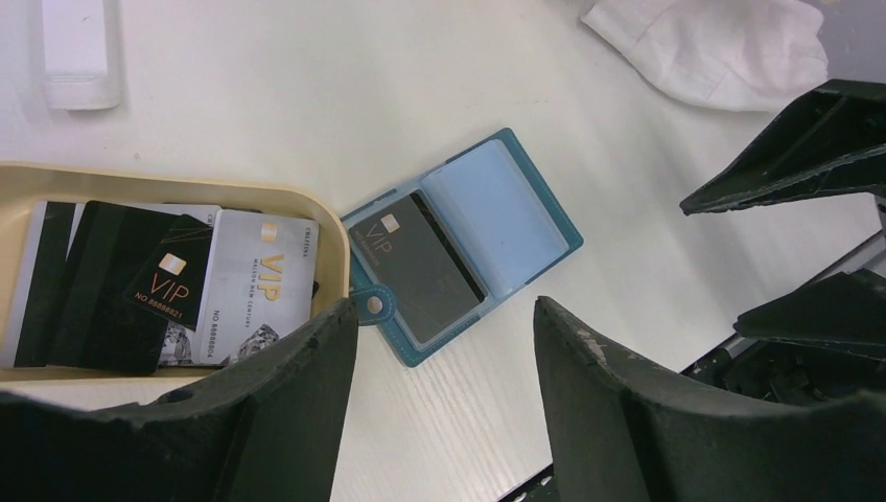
(1) Is less or more of the dark credit card at [109, 332] found on the photo's right half than on its left half?
Solution: less
(2) If the gripper drifted off the dark credit card at [109, 332] and ended up over the black credit card at [401, 240], which way did it drift, left or right?
Solution: right
(3) If you kept only the pixel columns with index below width / 2, would the part of the tan tray at [31, 182] still be visible?
Solution: yes
(4) If x were measured rightward from the left edge, which of the tan tray at [31, 182] and the image centre would have the higher x, the object or the centre?
Solution: the centre
